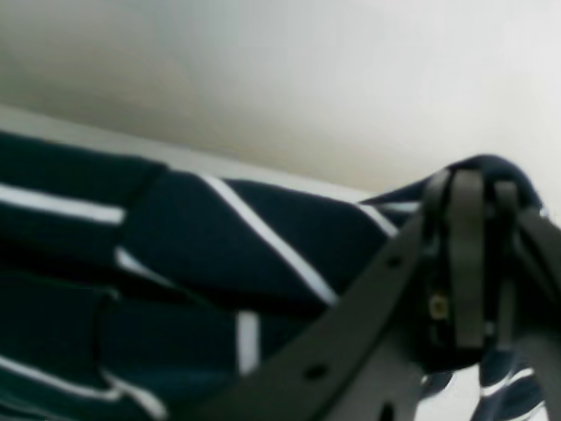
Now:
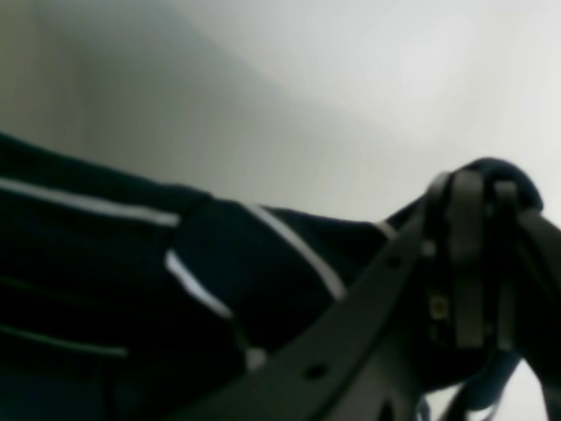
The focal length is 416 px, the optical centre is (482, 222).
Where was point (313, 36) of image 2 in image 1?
out of view
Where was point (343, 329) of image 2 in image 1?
on the gripper
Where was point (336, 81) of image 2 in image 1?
out of view
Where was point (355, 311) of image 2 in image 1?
on the gripper
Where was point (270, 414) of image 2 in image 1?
on the gripper
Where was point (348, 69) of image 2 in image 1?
out of view
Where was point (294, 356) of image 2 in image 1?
on the gripper
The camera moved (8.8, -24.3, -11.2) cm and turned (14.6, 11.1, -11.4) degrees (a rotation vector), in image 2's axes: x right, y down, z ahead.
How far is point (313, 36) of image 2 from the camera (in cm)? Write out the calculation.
Same point in image 1: out of view, so can't triangulate
Depth by eye ≈ 31.5 cm
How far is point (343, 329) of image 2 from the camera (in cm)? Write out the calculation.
Same point in image 1: it moves with the camera, so can't triangulate
Depth by eye ≈ 6.7 cm
